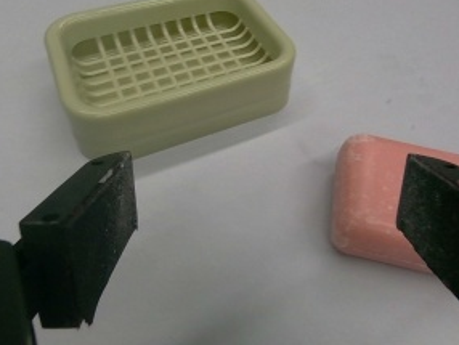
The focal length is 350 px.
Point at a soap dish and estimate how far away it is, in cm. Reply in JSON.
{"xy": [172, 63], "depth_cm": 19.5}
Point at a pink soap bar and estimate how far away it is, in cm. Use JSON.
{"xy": [368, 238], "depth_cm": 13.3}
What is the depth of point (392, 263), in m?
0.145
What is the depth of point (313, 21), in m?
0.258
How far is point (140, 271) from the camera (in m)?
0.143
